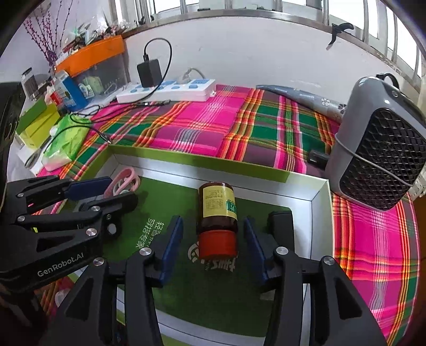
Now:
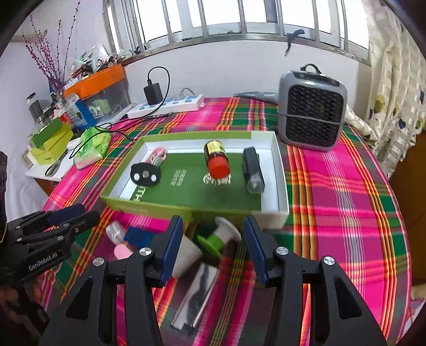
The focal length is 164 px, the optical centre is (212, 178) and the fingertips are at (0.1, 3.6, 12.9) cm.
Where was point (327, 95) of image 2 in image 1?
[416, 142]
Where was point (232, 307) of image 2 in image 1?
out of view
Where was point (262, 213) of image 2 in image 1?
out of view
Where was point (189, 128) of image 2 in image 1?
[185, 132]
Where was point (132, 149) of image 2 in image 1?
[97, 159]
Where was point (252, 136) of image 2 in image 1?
[287, 179]
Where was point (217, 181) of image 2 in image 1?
[211, 263]
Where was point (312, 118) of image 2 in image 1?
[385, 169]
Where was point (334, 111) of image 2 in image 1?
[415, 168]
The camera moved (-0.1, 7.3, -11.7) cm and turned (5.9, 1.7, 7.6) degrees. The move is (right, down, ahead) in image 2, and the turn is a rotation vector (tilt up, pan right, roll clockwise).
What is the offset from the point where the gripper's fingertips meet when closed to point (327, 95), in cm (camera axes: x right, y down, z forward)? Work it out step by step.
Same point in image 1: (416, 142)
Lens distortion: too large to triangulate
Estimated depth ≈ 17.1 cm
Right of the camera ≈ 16.7 cm
Down from the camera ≈ -12.0 cm
From the fingertips = (right, down, depth) - fingertips = (16.7, -12.0, 17.1) - (0.1, 3.6, 12.9) = (16.6, -15.6, 4.2) cm
Would closing now pinch that exact spot? no
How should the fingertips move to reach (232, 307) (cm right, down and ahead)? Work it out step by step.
Same point in image 1: out of view, so can't triangulate
Estimated depth ≈ 11.8 cm
Right of the camera ≈ 1.9 cm
Down from the camera ≈ 12.0 cm
From the fingertips = (right, down, depth) - fingertips = (1.9, 12.0, 11.8) - (0.1, 3.6, 12.9) = (1.8, 8.4, -1.1) cm
Would closing now pinch that exact spot? no
